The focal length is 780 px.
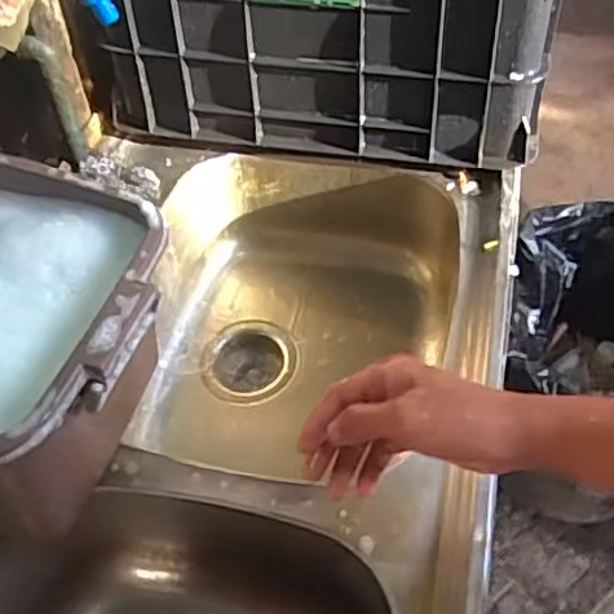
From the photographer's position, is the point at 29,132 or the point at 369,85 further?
the point at 29,132

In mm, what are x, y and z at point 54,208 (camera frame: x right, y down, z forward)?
(-203, -80, 620)

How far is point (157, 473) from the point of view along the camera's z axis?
2.182ft

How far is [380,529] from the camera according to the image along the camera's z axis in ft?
2.049

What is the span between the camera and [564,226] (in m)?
1.186

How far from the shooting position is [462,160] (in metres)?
0.839

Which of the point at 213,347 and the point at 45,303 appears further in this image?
the point at 213,347

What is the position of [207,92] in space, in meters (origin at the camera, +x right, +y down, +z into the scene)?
(-0.111, -0.241, 0.847)

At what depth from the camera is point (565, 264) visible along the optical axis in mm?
1210

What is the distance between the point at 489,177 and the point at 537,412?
1.339 ft

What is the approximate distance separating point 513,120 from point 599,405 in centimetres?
39.6

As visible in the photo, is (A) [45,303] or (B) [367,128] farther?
(B) [367,128]

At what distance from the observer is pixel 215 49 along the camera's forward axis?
0.808 meters

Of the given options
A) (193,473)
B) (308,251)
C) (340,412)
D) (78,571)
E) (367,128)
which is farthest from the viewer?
(308,251)

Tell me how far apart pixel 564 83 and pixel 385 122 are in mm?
1340

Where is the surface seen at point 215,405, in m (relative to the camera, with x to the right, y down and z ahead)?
(-0.101, 0.105, 0.872)

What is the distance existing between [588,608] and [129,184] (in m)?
0.899

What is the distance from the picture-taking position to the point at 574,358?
1283 mm

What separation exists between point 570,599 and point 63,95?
99.8 cm

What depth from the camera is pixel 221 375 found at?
942 millimetres

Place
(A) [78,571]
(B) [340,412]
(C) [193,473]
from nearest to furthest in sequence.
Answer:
1. (B) [340,412]
2. (C) [193,473]
3. (A) [78,571]

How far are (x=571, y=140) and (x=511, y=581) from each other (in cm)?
108.2

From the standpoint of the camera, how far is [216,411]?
87.0 cm
